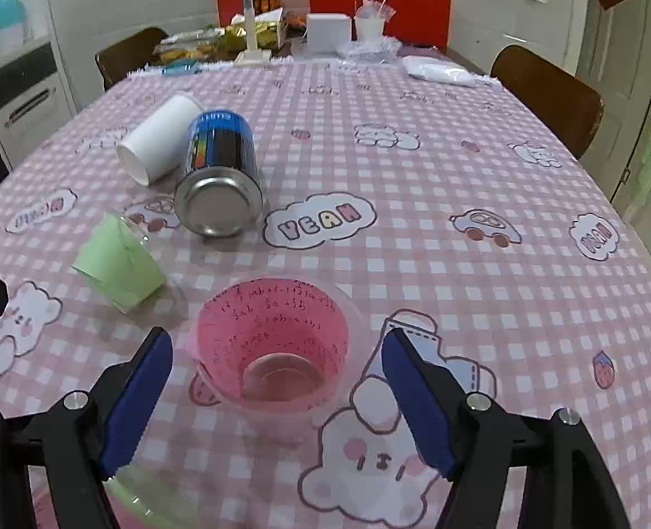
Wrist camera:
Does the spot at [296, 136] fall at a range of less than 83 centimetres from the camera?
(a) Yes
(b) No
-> (a)
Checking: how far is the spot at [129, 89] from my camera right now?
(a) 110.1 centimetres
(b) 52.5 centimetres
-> (b)
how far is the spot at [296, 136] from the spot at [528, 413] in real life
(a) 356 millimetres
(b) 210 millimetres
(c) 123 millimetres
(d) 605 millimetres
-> (a)
